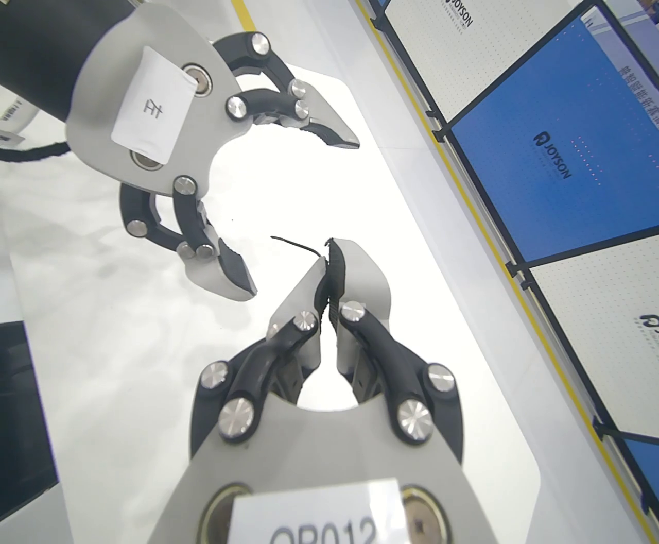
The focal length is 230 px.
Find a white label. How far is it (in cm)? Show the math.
Location: (148, 117)
Endpoints: (137, 152), (172, 63)
Size in the image = √((172 - 137)² + (152 - 63)²) = 96 px
Physical size ≈ 3.9 cm
Depth = focal length × physical size / size in the image = 230 × 3.9 / 96 = 9.3 cm
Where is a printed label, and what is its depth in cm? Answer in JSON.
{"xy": [318, 509], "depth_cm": 4.4}
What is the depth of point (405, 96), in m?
2.065
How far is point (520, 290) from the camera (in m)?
1.938
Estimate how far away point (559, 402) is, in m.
1.679
